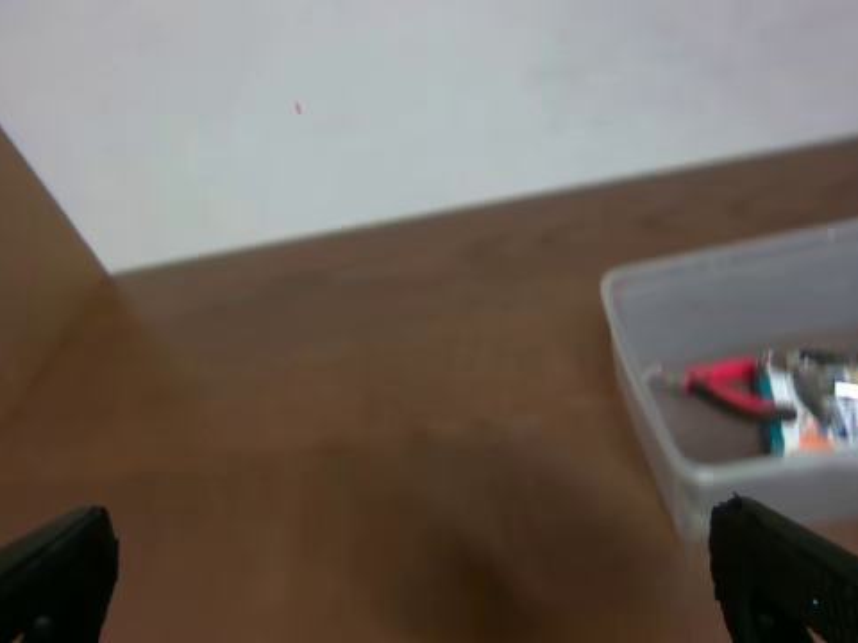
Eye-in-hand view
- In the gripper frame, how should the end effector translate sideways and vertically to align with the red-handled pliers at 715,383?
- Right by 22.2 cm, down by 17.0 cm.
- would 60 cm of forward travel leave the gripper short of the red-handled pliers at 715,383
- No.
